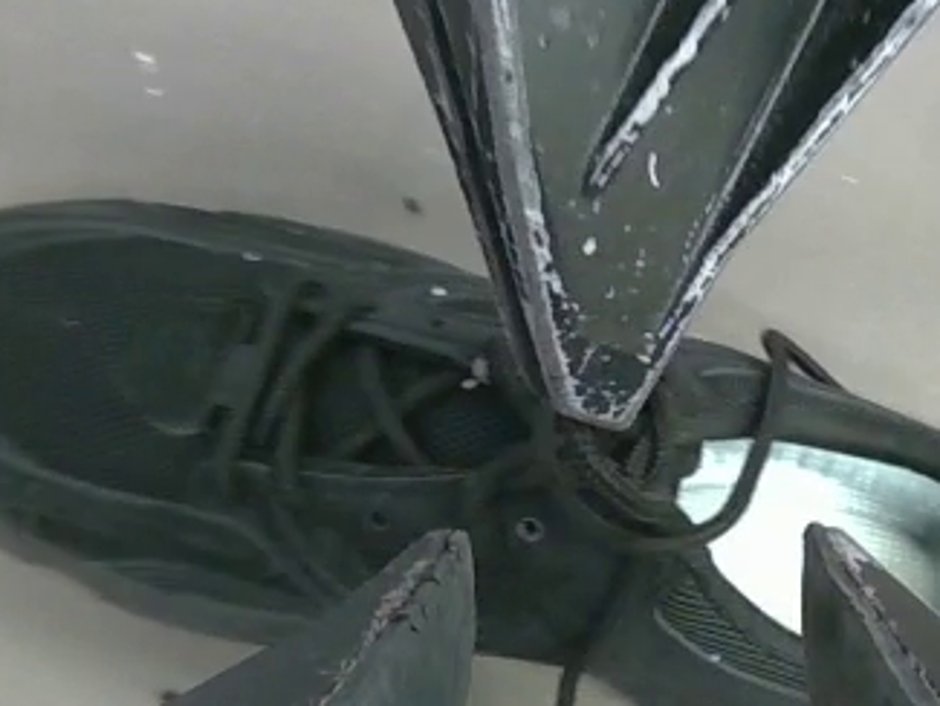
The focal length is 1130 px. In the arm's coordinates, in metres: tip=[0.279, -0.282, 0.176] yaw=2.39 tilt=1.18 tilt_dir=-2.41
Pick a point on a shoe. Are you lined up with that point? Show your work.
Shoe: at (209, 412)
Spot straight below the gripper: (559, 617)
Error right in the image ≈ -0.069 m
Error up in the image ≈ 0.038 m
Image right, in the arm's axes = (cos(yaw), sin(yaw)) = (cos(2.39), sin(2.39)) = (-0.731, 0.683)
Image up, in the arm's axes = (-sin(yaw), cos(yaw)) = (-0.683, -0.731)
Move = error right * image right + error up * image up = -0.069 * (-0.731, 0.683) + 0.038 * (-0.683, -0.731) = (0.024, -0.075) m
Target = tip + move = (0.279, -0.282) + (0.024, -0.075) = (0.303, -0.357) m
Distance to move = sqrt(0.024^2 + (-0.075)^2) = 0.079 m
Lined up (within 0.02 m)? 0.079 >= 0.02, so no
